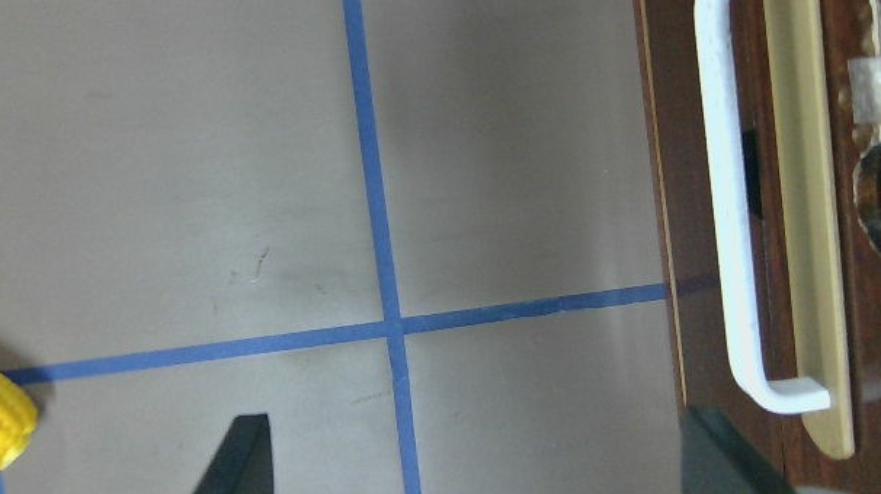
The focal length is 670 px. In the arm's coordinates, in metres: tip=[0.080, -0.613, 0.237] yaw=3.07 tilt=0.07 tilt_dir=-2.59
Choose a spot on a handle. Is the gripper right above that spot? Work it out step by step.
Handle: at (795, 395)
Spot straight below the gripper: (422, 253)
Error right in the picture ≈ 0.128 m
Error up in the picture ≈ -0.029 m
Picture right, in the arm's axes = (cos(yaw), sin(yaw)) = (cos(3.07), sin(3.07)) = (-0.997, 0.072)
Picture up, in the arm's axes = (-sin(yaw), cos(yaw)) = (-0.072, -0.997)
Move = error right · picture right + error up · picture up = 0.128 · (-0.997, 0.072) + (-0.029) · (-0.072, -0.997) = (-0.126, 0.038) m
Goal = tip + move = (0.080, -0.613) + (-0.126, 0.038) = (-0.046, -0.575) m
Distance to move = √((-0.126)² + 0.038²) = 0.132 m
Lined up (within 0.02 m)? 0.132 ≥ 0.02, so no
